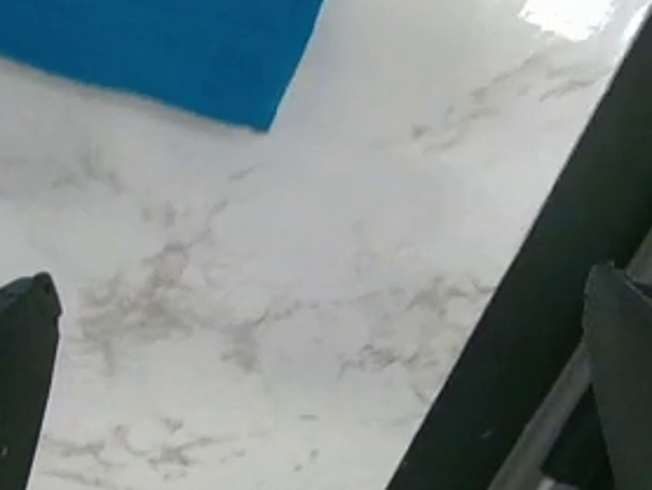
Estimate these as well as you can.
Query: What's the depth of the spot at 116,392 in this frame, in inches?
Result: 8.8 inches
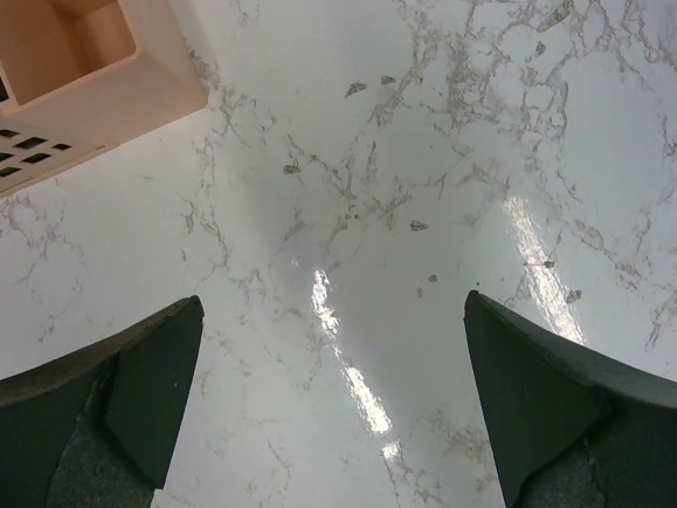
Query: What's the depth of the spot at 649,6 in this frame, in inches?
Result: 10.4 inches
